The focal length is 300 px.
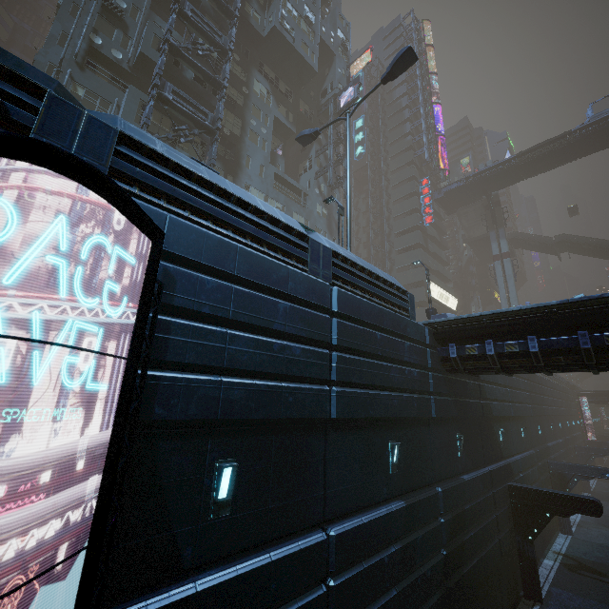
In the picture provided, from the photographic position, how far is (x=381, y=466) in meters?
9.01

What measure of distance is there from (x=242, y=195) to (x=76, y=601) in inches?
293

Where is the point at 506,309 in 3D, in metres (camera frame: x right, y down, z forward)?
(7.14, 0.18, 10.75)

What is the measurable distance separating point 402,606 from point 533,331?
9307mm

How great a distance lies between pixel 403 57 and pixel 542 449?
2899 cm

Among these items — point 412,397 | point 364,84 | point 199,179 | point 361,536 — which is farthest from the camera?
point 364,84

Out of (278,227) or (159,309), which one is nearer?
(159,309)

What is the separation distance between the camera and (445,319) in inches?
480

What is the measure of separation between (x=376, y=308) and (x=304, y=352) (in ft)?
12.4

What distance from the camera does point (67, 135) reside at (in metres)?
4.92

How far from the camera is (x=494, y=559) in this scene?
13133 millimetres

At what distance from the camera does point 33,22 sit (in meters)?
45.9

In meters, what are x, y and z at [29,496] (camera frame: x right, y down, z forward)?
(-3.41, 2.38, 3.79)

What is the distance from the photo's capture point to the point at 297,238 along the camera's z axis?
8562 mm

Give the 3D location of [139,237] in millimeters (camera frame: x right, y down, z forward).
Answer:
(-2768, -1125, 5105)

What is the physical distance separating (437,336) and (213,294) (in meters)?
10.2

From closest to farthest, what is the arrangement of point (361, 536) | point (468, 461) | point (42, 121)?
1. point (42, 121)
2. point (361, 536)
3. point (468, 461)

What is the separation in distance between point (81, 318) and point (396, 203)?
5206cm

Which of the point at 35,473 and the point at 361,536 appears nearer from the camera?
the point at 35,473

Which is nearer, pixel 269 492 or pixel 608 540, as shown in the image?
pixel 269 492

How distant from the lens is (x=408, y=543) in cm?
891

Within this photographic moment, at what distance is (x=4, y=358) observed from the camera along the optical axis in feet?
12.2

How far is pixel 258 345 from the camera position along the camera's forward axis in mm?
6418
